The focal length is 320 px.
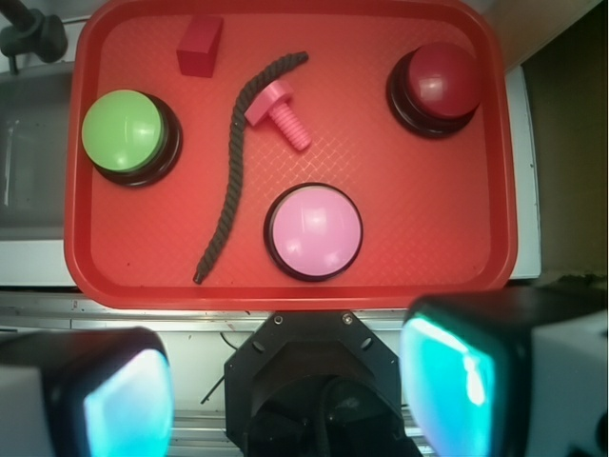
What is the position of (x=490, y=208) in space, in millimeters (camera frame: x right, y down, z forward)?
(193, -24, 293)

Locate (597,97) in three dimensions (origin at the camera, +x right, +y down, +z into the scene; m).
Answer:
(0.262, -0.115, 0.232)

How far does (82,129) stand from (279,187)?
18.7cm

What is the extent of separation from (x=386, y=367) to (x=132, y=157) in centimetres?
27.8

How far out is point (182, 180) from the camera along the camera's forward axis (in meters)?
0.286

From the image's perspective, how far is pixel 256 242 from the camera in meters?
0.285

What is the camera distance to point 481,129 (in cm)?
29.7

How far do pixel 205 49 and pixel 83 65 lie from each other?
0.119 metres

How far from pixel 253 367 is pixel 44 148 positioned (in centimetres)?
28.6

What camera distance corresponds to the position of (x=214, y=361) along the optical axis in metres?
0.279

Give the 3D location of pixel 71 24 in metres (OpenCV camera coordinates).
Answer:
(-0.225, -0.216, 0.295)

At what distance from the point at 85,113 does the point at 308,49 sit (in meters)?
0.219

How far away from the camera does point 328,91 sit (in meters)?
0.294

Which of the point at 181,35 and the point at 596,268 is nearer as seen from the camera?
the point at 596,268

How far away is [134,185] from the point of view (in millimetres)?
281

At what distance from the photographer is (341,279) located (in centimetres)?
28.5

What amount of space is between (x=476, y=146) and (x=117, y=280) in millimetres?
361

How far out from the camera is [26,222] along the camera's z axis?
0.283 m

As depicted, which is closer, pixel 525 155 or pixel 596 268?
pixel 596 268

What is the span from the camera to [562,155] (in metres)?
0.275
